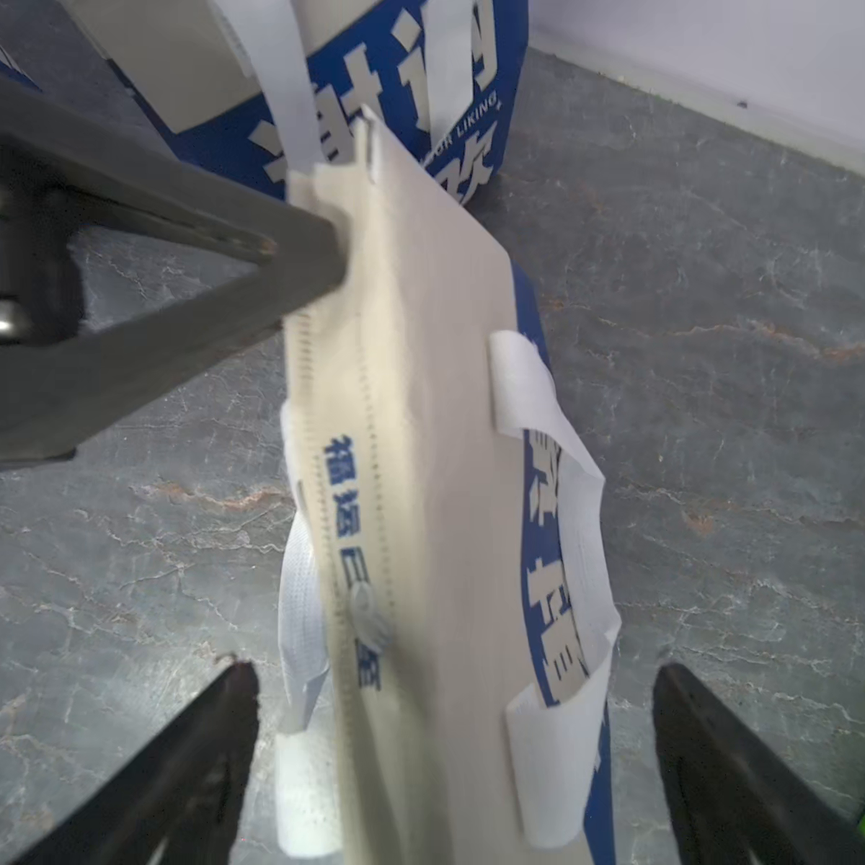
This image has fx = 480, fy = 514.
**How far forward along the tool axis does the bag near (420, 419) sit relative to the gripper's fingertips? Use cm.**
3.4 centimeters

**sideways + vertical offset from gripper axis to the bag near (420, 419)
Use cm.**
0.8 centimeters left, then 4.0 centimeters up

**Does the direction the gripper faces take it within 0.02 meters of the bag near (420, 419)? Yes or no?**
no

